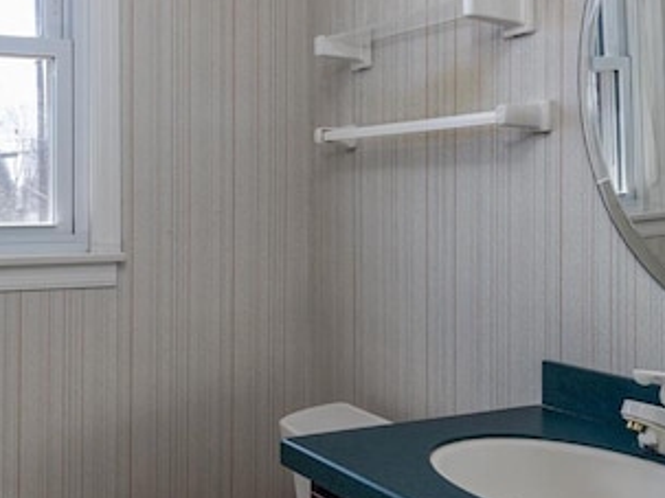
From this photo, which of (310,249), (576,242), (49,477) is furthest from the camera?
(310,249)

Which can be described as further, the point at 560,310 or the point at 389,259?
the point at 389,259

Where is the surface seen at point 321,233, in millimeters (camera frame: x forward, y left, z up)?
(2294, 35, 43)

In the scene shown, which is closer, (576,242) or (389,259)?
(576,242)

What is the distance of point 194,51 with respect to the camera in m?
2.12

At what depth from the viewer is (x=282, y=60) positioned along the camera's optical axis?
89.3 inches

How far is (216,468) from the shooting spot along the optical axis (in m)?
2.23

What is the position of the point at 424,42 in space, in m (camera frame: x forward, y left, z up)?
(1.90, -0.20, 0.46)

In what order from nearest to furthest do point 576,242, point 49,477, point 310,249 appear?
point 576,242 < point 49,477 < point 310,249

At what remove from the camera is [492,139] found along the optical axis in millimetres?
1734

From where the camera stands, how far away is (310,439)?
4.49 ft

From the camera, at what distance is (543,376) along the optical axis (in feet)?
5.40

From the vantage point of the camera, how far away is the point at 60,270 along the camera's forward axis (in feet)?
6.36

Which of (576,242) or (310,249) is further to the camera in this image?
(310,249)

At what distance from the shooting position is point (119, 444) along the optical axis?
206cm

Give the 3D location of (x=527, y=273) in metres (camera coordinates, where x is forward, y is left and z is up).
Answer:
(1.68, -0.37, -0.04)

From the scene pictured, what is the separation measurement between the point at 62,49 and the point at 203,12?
0.39 m

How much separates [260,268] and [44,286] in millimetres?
602

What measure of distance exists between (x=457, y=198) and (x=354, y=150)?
403 millimetres

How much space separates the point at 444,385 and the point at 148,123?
0.95m

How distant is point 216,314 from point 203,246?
0.61 feet

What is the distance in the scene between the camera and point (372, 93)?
2.07m

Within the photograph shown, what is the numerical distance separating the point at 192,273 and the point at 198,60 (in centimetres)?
56
